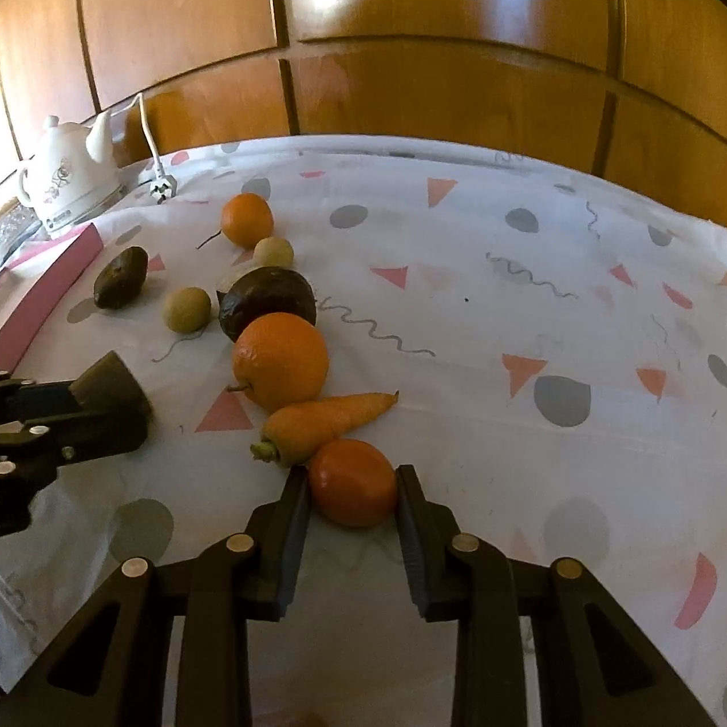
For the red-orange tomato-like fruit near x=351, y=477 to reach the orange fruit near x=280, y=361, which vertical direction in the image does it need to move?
Up
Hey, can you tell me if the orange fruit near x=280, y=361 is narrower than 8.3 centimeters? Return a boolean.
True
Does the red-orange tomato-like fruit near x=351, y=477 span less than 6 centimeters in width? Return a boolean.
True
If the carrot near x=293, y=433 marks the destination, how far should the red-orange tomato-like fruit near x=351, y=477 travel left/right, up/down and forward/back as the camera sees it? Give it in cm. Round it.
Left by 2 centimeters, up by 1 centimeter, forward by 1 centimeter
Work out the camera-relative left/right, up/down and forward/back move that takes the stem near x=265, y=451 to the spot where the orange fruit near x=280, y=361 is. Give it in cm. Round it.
Right by 0 centimeters, up by 3 centimeters, forward by 1 centimeter
